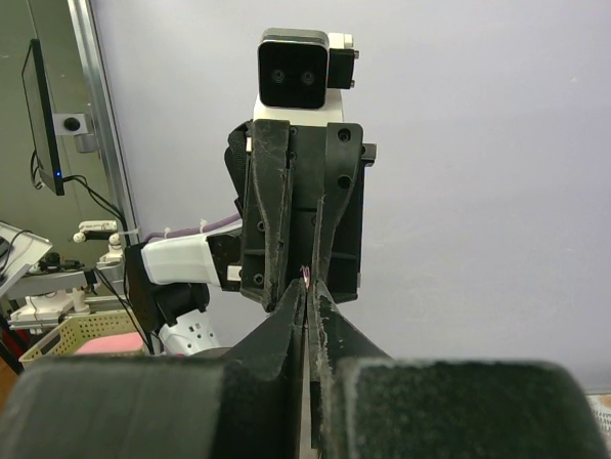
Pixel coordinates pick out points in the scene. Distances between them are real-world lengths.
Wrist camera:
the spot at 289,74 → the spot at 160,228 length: 597mm.
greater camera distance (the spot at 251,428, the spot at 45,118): The spot at 45,118.
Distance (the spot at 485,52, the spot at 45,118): 678mm.
